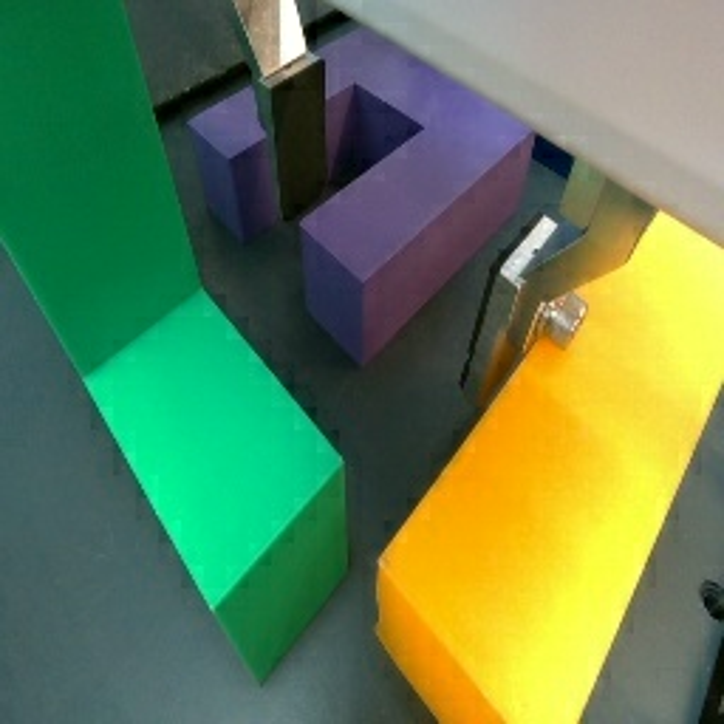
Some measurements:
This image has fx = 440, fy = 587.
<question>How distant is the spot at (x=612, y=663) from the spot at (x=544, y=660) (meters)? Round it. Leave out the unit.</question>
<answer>0.05</answer>
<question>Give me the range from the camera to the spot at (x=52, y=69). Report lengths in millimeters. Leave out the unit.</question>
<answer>68</answer>
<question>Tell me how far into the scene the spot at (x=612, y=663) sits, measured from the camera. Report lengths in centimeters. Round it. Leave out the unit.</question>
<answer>11</answer>
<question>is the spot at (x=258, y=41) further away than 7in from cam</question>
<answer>No.</answer>
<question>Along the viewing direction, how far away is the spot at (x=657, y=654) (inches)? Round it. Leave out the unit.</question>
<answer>4</answer>
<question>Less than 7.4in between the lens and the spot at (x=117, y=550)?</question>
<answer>Yes.</answer>
